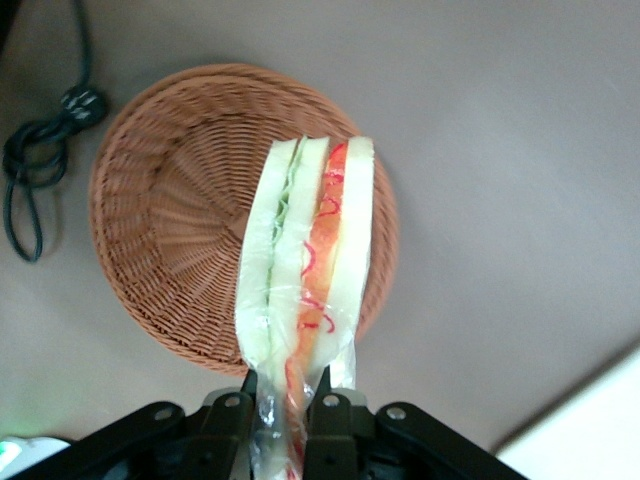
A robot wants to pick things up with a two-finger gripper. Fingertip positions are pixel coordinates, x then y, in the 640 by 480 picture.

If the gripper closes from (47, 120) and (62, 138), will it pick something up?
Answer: Yes

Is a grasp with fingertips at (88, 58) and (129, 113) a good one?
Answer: No

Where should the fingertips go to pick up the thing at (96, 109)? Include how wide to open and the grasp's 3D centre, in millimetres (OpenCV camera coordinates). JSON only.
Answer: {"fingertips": [[59, 82], [105, 138]], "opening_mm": 67, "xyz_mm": [-238, -133, 381]}

